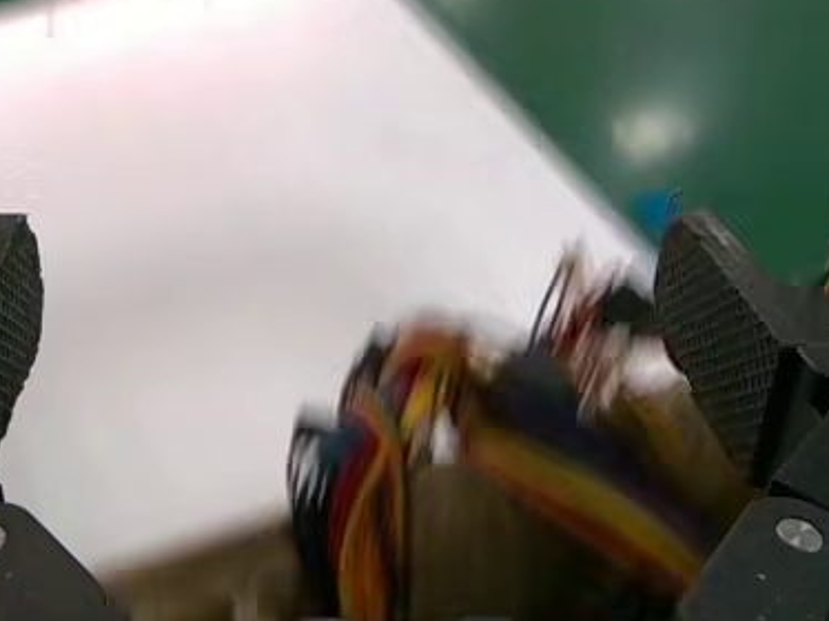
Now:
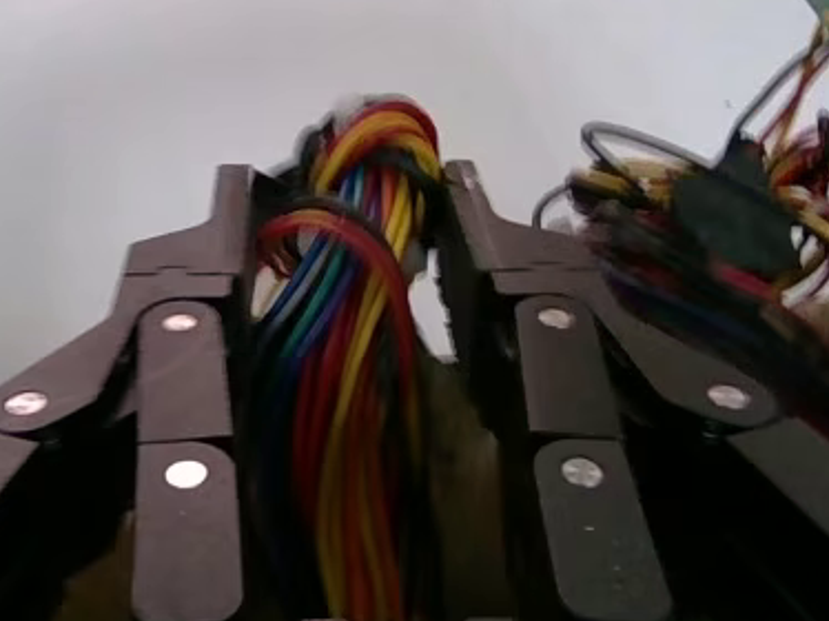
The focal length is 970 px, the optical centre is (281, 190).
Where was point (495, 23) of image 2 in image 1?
[367, 243]
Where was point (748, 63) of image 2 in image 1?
[564, 252]
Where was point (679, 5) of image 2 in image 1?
[505, 213]
